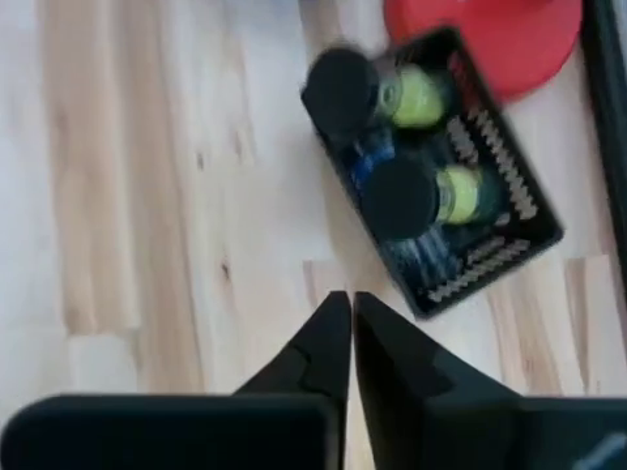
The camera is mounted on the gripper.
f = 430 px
In reality, the black round lid seen at (399, 204) is 39 mm wide.
